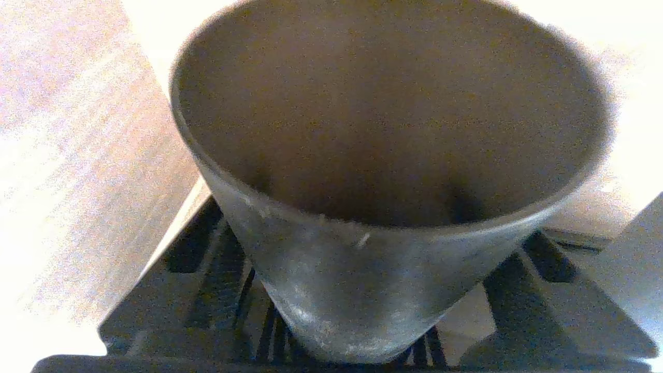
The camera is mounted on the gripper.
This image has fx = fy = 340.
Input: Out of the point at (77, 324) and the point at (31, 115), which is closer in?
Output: point at (31, 115)
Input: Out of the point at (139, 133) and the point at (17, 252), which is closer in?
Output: point at (17, 252)
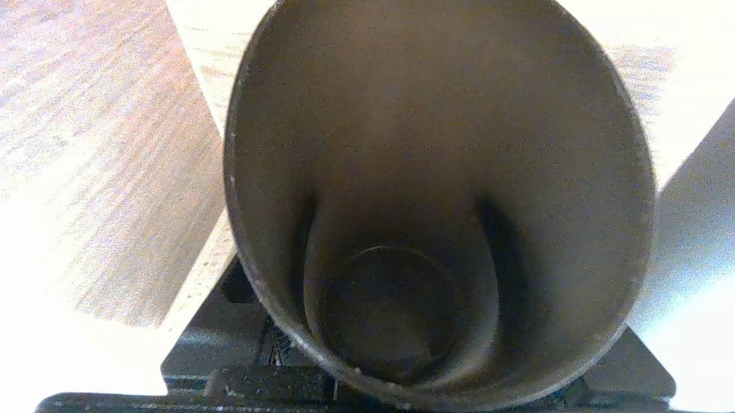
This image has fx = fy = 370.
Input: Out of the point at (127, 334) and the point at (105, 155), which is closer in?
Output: point at (105, 155)
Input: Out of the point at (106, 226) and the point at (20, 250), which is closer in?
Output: point at (20, 250)
